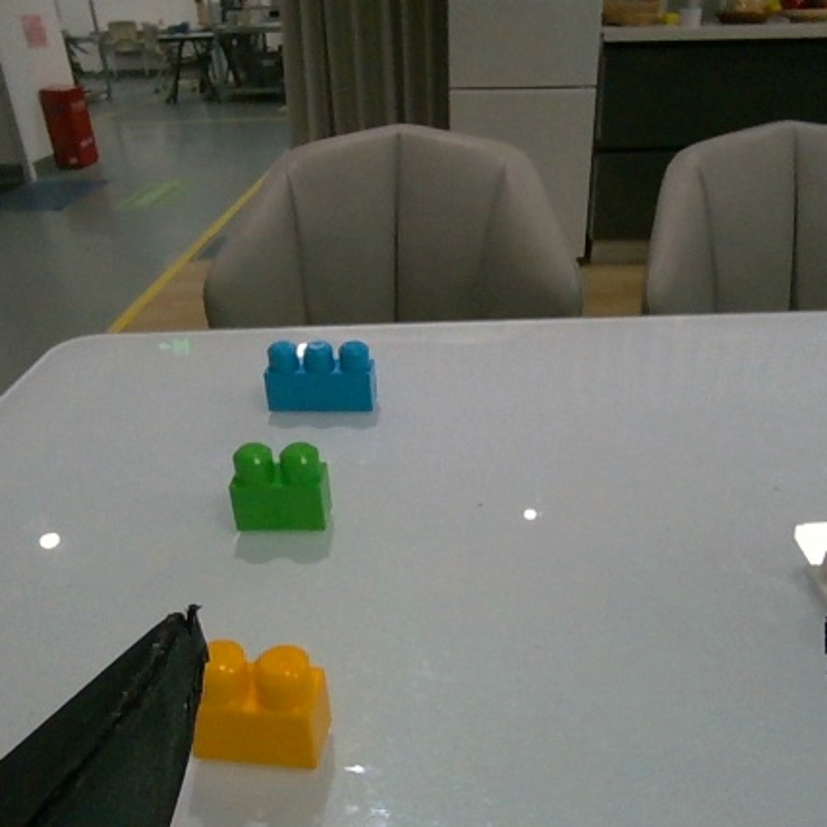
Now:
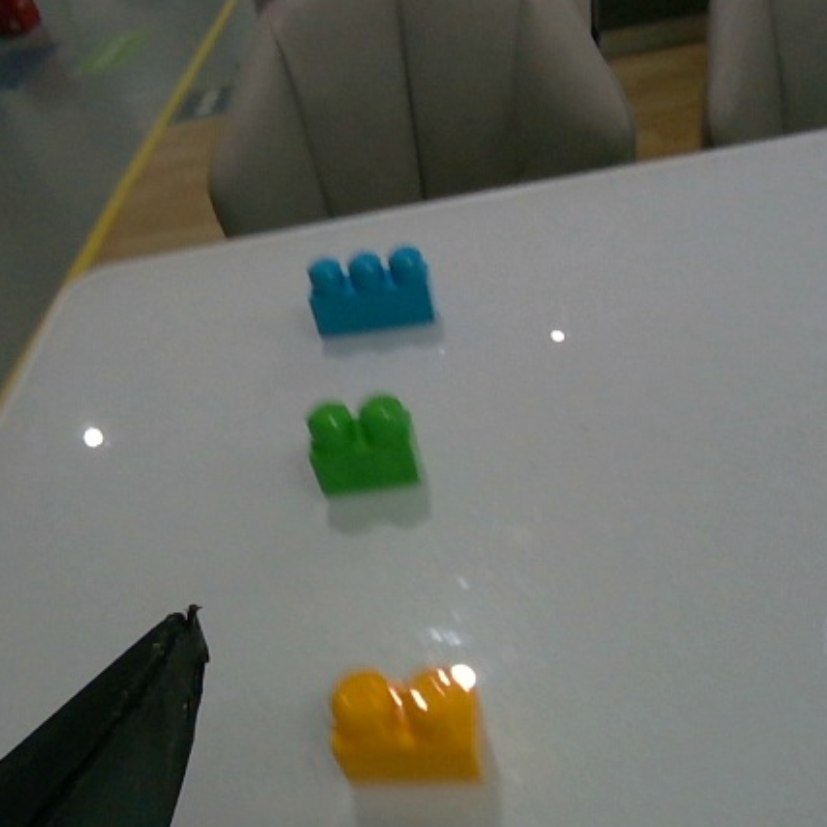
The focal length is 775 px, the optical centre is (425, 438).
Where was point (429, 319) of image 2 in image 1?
[368, 408]
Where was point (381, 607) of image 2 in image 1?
[264, 622]
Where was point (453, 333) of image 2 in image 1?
[386, 421]
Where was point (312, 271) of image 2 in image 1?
[270, 349]
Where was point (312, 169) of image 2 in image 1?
[298, 287]
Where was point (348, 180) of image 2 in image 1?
[329, 302]
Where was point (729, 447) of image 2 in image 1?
[606, 535]
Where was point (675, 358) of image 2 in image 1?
[575, 463]
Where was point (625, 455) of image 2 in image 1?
[513, 530]
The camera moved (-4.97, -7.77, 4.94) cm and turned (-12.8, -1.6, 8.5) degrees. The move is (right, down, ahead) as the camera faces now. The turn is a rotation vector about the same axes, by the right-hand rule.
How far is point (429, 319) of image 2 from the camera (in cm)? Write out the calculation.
Same point in image 1: (368, 408)
Lens distortion: small
With the camera's turn undone = (368, 408) rotated by (12.8, 1.6, -8.5) degrees = (371, 239)
Shift in y = 239 - 319 = -80 px
Pixels from centre = 239 - 438 = -199 px
Depth = (focal length * move down - pixels from centre * move ahead) / shift = (775 * (-7.77) - (-199) * 4.94) / (-80) = (-6021.75 - (-983.06)) / (-80) = -5038.69 / (-80) = 63.0 cm
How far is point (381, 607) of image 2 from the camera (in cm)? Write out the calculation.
Same point in image 1: (264, 622)
Lens distortion: small
With the camera's turn undone = (264, 622) rotated by (12.8, 1.6, -8.5) degrees = (306, 465)
Shift in y = 465 - 607 = -142 px
Pixels from centre = 465 - 438 = 27 px
Depth = (focal length * move down - pixels from centre * move ahead) / shift = (775 * (-7.77) - 27 * 4.94) / (-142) = (-6021.75 - 133.38) / (-142) = -6155.13 / (-142) = 43.3 cm
